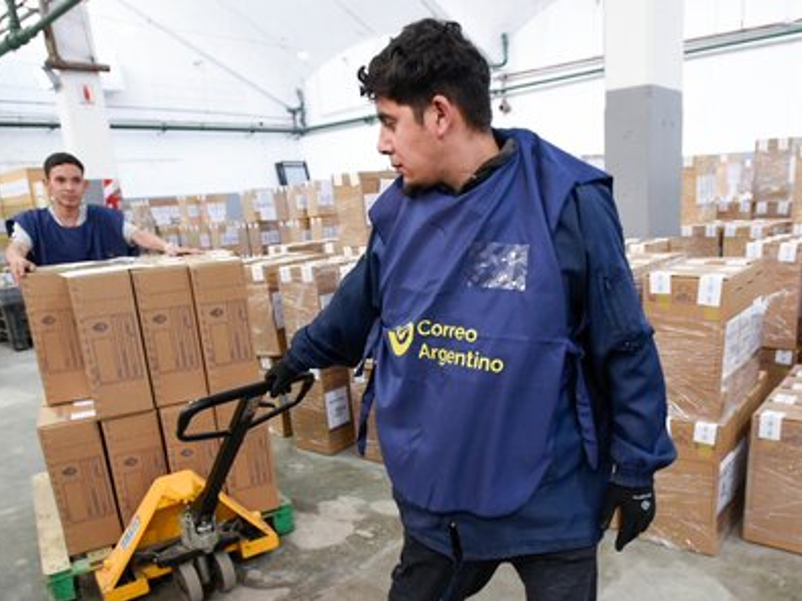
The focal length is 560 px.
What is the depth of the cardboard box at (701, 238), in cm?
433.6
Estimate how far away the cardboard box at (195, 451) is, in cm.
257.6
